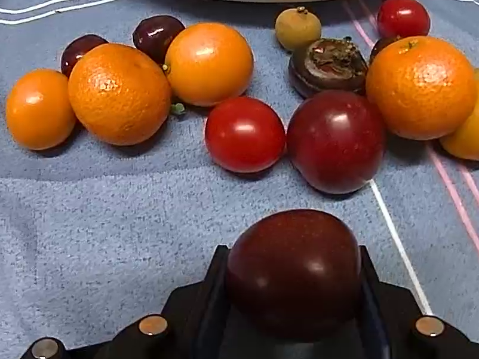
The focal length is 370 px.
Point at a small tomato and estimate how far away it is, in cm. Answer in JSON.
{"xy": [403, 17], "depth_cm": 19.0}
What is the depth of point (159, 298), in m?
0.115
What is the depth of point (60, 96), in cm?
12.6
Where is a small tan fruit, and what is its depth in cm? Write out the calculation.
Position in the image: (297, 28)
Opposite edges: (275, 35), (319, 20)
Apparent size = √((319 − 275)² + (35 − 20)²) = 46 px
Actual size ≈ 2.3 cm
Distance from the camera = focal length × actual size ÷ apparent size = 370 × 2.3 ÷ 46 = 18.5 cm
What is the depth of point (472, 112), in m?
0.142
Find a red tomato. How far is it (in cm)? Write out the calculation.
Position in the image: (245, 133)
Opposite edges: (230, 98), (258, 173)
Apparent size = √((258 − 230)² + (173 − 98)²) = 80 px
Actual size ≈ 3.0 cm
Distance from the camera = focal length × actual size ÷ apparent size = 370 × 3.0 ÷ 80 = 13.9 cm
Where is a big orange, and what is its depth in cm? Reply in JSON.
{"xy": [421, 88], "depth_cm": 12.2}
